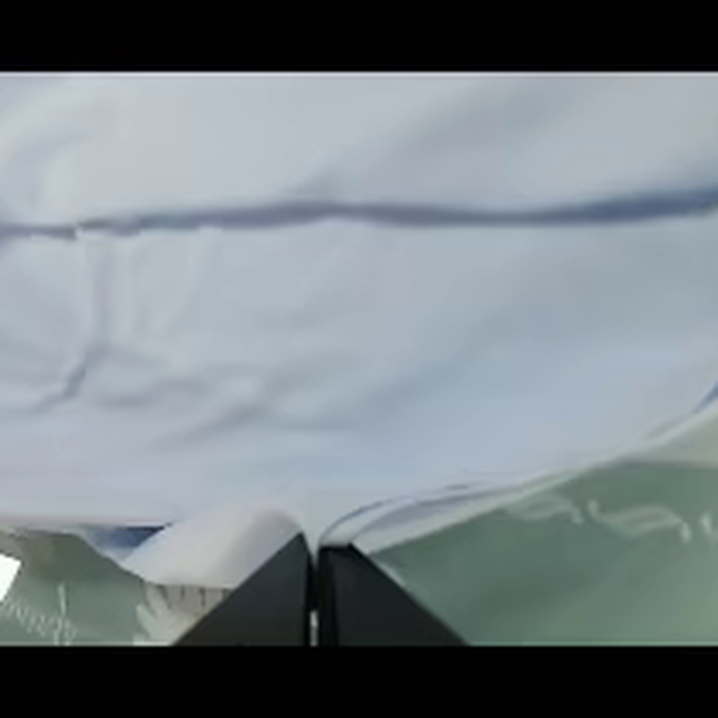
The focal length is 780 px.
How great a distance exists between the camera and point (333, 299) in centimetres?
29.7

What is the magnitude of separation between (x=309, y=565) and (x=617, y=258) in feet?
0.51

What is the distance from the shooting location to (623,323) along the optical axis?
0.863ft

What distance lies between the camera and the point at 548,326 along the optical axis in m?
0.27

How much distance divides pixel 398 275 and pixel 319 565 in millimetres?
143

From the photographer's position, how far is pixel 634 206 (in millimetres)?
257

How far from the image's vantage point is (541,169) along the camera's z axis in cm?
26.7

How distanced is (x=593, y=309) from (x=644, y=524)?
7.2cm

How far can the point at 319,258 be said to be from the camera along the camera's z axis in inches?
11.79

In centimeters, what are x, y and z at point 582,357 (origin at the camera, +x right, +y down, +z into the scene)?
(7.4, 0.0, 26.7)

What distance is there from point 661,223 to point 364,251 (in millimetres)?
100

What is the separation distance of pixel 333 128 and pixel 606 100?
0.313 feet

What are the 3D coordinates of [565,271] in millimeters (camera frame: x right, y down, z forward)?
(69, -29, 268)

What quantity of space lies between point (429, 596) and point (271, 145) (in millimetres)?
177

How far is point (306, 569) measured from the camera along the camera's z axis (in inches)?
6.48

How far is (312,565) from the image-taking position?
0.557 ft

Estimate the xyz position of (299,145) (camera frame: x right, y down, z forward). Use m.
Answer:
(-0.023, -0.081, 0.300)

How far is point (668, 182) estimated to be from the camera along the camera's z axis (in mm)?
251
